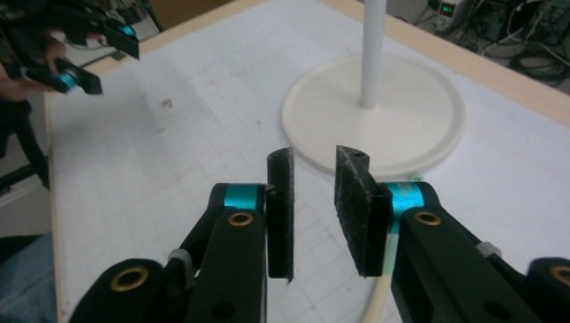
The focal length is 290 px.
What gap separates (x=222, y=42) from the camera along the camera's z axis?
20.30 inches

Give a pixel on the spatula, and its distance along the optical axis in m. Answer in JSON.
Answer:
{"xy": [378, 303], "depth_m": 0.223}

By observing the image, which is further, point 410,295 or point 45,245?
point 45,245

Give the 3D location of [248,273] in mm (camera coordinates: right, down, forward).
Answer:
(-7, 20, 53)

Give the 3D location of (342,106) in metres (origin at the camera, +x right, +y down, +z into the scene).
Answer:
(0.068, -0.064, 0.350)

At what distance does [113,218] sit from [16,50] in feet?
0.591

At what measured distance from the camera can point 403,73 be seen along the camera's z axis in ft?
1.209

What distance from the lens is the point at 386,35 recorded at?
0.450 metres

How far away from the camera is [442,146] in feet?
0.954

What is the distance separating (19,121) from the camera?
13.92 inches

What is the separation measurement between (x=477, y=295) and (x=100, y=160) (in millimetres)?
431

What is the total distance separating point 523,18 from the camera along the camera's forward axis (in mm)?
1278

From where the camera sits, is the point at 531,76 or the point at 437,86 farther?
the point at 531,76

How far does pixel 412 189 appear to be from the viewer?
0.079 m

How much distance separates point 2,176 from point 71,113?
52.24 inches

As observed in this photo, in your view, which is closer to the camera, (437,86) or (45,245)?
(437,86)

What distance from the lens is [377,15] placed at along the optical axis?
0.847 feet

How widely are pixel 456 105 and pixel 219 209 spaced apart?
1.072ft
